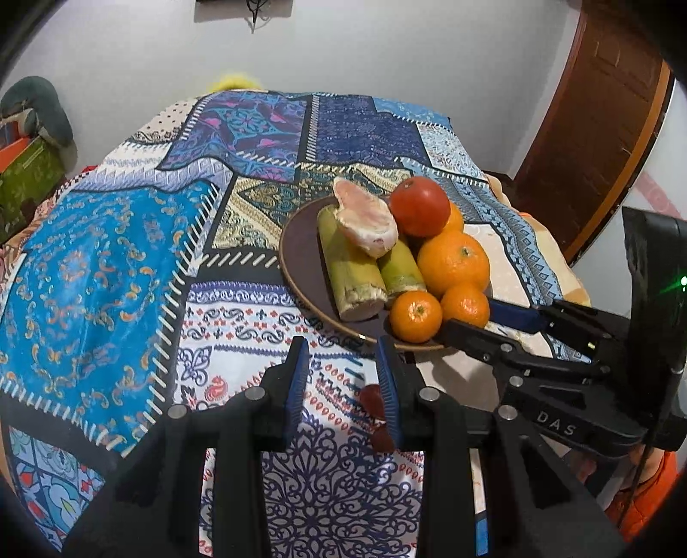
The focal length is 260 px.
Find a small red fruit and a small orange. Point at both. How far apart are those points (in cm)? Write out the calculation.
Small red fruit: pixel (418, 204), depth ≈ 18.3 cm
Small orange: pixel (416, 310), depth ≈ 15.4 cm
Gap in the image plane ≈ 7.4 cm
Depth gap = 18.3 - 15.4 = 2.9 cm
Straight-line distance = √(gap in the image plane² + depth gap²) = √(7.4² + 2.9²) = 7.9 cm
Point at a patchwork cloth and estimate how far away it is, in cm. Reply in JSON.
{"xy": [144, 295], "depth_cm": 16.2}
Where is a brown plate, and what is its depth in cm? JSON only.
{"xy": [301, 258], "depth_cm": 20.0}
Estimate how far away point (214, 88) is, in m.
0.832
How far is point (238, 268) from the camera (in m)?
0.196
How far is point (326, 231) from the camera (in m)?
0.205
